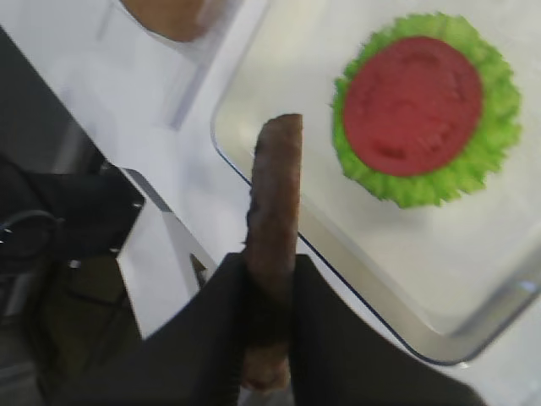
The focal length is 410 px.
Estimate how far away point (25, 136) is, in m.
0.600
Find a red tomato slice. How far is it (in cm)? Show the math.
Location: (414, 106)
Edges: (367, 62), (458, 153)
Size in pixels = sqrt((458 - 367)^2 + (153 - 62)^2) = 129 px
Actual size ≈ 8.1 cm
Distance = focal length * actual size / size in pixels = 410 * 8.1 / 129 = 25.7 cm
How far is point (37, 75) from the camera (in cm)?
57.5
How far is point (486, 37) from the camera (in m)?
0.253
